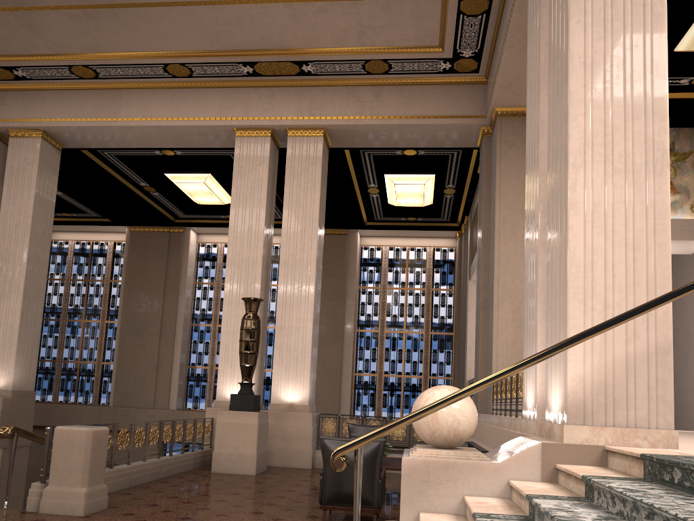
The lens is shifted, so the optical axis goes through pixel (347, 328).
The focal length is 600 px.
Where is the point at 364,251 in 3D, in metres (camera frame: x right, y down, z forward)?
(0.56, -2.42, 18.62)

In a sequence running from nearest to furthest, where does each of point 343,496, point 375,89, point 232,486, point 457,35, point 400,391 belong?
1. point 343,496
2. point 232,486
3. point 457,35
4. point 375,89
5. point 400,391

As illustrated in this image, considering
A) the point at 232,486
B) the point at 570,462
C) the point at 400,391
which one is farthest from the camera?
the point at 400,391

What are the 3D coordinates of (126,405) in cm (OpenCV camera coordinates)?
(-671, 232, 1816)

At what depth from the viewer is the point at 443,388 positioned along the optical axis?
14.7 feet

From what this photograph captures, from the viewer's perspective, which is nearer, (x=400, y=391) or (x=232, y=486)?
(x=232, y=486)

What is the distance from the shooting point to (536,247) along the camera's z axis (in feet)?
17.7

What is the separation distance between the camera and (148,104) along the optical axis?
38.5 feet

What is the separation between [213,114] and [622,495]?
35.5 feet

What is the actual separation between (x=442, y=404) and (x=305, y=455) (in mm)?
7178

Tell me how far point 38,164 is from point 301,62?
5.74 metres

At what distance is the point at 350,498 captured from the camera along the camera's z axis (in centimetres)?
571

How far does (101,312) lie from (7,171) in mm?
7769

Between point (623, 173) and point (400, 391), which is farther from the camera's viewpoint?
point (400, 391)

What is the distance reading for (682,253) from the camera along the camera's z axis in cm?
1113

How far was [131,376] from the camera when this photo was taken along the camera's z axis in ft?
59.9

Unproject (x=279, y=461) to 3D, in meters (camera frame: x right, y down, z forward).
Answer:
(-1.18, 2.31, 10.43)

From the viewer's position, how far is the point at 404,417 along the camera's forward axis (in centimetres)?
357

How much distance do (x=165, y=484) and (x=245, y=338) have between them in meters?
2.75

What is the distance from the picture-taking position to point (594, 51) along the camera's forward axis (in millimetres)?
4406

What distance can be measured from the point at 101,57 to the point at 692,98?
10386 millimetres

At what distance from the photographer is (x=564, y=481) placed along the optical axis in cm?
386

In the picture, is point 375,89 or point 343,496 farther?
point 375,89
